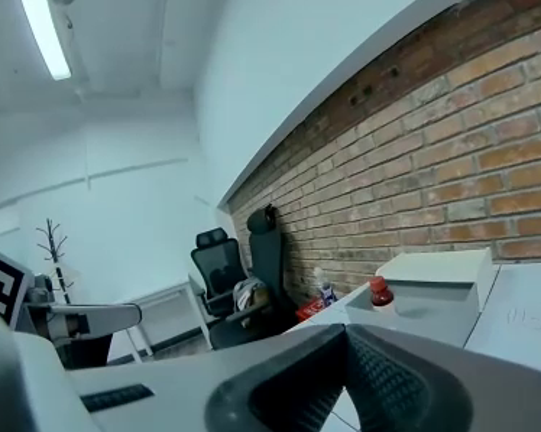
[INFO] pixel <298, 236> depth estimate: 4.4 feet.
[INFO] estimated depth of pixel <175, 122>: 9.5 feet.
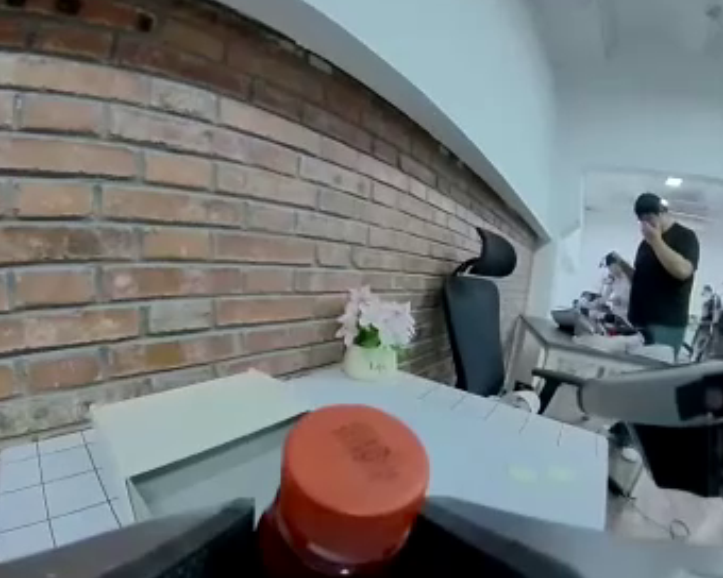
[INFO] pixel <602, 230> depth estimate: 11.2 feet.
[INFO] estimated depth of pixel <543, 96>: 6.5 feet.
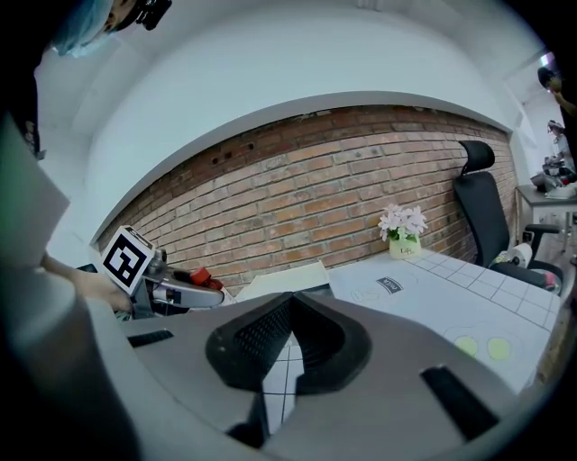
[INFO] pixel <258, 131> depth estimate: 1.8 feet.
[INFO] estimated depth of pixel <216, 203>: 2.0 feet.
